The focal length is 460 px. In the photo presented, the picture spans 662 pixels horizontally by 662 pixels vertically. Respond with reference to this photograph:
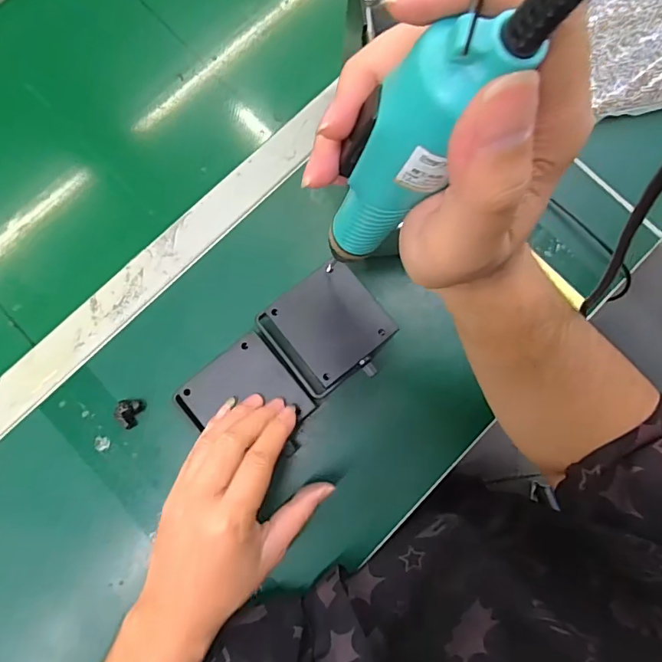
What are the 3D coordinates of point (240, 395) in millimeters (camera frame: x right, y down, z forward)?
(-74, 53, 378)

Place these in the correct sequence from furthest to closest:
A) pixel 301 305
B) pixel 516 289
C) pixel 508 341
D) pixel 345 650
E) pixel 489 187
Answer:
pixel 301 305, pixel 345 650, pixel 508 341, pixel 516 289, pixel 489 187

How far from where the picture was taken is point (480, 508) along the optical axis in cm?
43.4

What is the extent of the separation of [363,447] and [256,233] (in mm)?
222

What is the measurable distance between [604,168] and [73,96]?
21.36 inches

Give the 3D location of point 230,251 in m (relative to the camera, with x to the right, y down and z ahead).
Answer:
(-0.095, -0.074, 0.436)

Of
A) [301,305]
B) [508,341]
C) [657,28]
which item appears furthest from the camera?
[657,28]

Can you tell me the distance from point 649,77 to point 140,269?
20.40 inches

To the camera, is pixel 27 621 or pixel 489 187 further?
pixel 27 621

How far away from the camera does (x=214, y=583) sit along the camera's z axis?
30.3cm

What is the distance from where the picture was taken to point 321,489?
35.5 cm

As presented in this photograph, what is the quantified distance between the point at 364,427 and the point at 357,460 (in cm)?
3.0

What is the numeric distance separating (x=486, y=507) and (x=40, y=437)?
404mm

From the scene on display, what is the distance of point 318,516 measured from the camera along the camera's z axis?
0.410 metres

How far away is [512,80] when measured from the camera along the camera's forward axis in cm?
11.7

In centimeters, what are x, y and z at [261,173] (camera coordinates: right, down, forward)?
(-6.7, -15.1, 44.5)

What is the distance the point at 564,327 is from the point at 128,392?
349 mm

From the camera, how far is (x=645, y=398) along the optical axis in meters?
0.300

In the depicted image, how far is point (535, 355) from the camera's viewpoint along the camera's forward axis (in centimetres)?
25.4

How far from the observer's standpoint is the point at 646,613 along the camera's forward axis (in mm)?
230

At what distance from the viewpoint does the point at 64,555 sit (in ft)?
1.317

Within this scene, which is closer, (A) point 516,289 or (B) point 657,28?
(A) point 516,289
